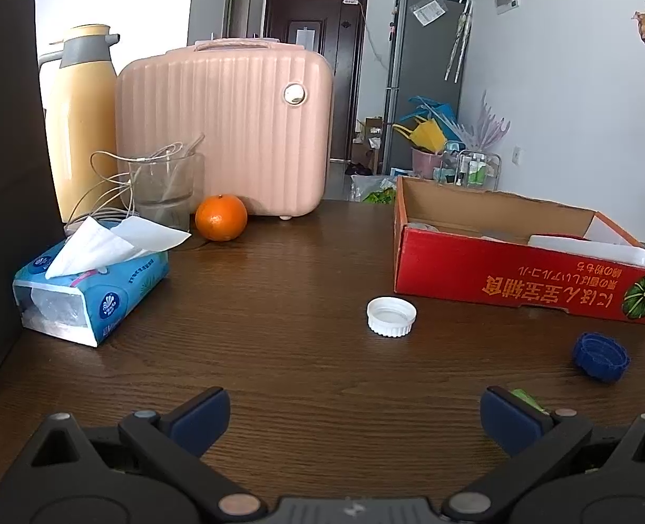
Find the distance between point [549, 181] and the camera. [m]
1.440 m
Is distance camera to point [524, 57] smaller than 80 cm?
No
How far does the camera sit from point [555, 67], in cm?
134.2 cm
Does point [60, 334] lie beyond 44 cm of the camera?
No
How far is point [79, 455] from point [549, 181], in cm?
174.3 cm
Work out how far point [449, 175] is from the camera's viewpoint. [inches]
83.3 in
